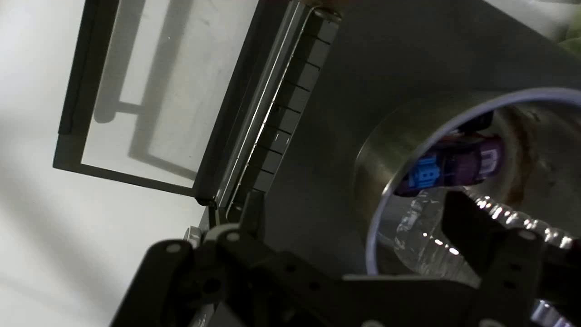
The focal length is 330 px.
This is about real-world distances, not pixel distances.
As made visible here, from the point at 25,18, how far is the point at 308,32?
0.305 meters

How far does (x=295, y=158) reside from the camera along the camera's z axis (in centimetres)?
23.6

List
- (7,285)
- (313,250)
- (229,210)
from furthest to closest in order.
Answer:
(7,285)
(229,210)
(313,250)

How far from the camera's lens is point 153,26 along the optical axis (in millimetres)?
377

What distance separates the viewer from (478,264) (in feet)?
0.428

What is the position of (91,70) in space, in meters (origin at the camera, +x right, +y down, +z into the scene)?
(-0.201, -0.095, 0.333)

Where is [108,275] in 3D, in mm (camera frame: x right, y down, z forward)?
(-273, 164, 493)

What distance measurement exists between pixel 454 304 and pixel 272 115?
28.4 cm

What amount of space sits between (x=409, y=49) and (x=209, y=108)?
0.892 ft

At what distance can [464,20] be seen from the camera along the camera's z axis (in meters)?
0.215

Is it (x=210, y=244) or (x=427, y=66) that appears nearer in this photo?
(x=210, y=244)

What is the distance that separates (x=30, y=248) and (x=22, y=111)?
195 mm

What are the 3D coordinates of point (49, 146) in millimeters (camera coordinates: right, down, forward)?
(-299, -23, 410)

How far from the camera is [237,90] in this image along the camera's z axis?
0.386m

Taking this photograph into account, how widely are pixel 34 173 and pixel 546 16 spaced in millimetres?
681

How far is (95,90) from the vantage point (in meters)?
0.342

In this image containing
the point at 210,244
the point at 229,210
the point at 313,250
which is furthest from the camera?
the point at 229,210

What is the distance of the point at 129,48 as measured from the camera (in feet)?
1.254

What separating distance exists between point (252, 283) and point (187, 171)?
37.5 centimetres

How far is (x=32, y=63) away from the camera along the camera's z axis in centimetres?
37.4

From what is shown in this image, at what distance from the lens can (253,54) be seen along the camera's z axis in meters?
0.374

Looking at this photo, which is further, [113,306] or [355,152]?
[113,306]

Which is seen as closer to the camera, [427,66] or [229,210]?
[427,66]
